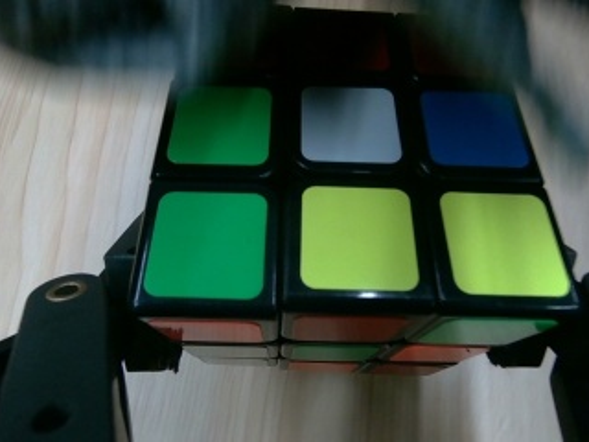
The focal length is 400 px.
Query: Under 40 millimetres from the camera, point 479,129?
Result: no
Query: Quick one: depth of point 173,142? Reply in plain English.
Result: Point 173,142 lies at roughly 74 millimetres from the camera.
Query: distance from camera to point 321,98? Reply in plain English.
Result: Looking through the camera, point 321,98 is about 78 millimetres away.
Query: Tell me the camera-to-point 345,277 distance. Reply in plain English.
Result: Point 345,277 lies at roughly 62 millimetres from the camera.
